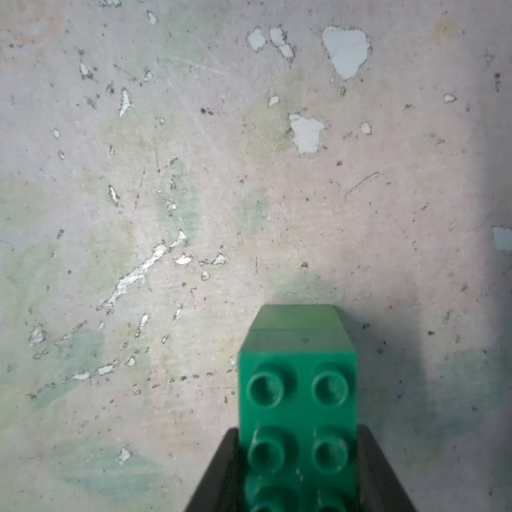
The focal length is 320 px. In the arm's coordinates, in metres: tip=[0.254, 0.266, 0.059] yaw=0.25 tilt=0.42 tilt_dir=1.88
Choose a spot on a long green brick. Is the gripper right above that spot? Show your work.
Long green brick: pixel (298, 387)
Going straight down, the gripper lands at: (291, 439)
Error right in the image: about 0.002 m
Error up in the image: about 0.021 m
Image right, in the arm's axes = (cos(yaw), sin(yaw)) = (cos(0.25), sin(0.25)) = (0.969, 0.247)
Image up, in the arm's axes = (-sin(yaw), cos(yaw)) = (-0.247, 0.969)
Move = error right * image right + error up * image up = 0.002 * (0.969, 0.247) + 0.021 * (-0.247, 0.969) = (-0.003, 0.021) m
Target = tip + move = (0.254, 0.266) + (-0.003, 0.021) = (0.251, 0.287) m
Length of the move = sqrt((-0.003)^2 + 0.021^2) = 0.021 m
Lined up (within 0.02 m)? 0.021 >= 0.02, so no
